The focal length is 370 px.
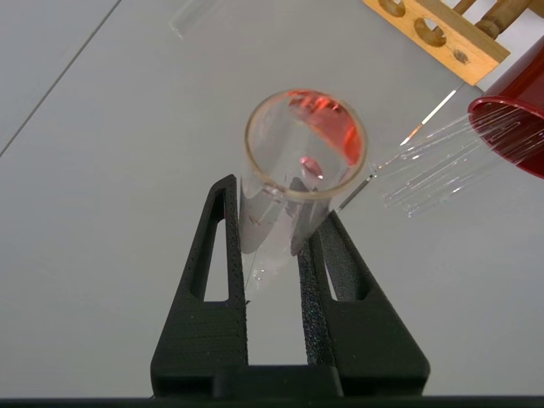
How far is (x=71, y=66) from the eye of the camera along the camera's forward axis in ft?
1.556

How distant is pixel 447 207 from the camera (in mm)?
430

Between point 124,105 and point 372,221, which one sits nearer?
point 372,221

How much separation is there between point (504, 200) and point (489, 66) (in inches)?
10.07

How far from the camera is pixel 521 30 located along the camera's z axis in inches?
12.26

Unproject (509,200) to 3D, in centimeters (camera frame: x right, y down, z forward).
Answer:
(25.8, -0.3, 42.4)

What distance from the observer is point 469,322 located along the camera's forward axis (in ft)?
1.407

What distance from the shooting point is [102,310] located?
472mm

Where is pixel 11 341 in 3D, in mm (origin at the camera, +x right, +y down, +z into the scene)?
(-370, 197, 482)

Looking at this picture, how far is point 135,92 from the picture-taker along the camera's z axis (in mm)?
466

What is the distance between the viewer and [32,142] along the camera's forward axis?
479 mm

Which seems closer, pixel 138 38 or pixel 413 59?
pixel 413 59

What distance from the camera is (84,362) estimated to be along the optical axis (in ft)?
1.555

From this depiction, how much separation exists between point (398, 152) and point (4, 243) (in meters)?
0.540

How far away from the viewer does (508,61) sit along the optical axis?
35.3cm

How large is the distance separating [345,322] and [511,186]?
1.397 ft

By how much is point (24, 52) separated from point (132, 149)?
0.219 meters

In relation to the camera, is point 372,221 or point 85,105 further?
point 85,105

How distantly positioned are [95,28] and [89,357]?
17.65 inches

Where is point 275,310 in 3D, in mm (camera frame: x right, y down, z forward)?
(3, 130, 450)

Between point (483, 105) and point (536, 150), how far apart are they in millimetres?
54
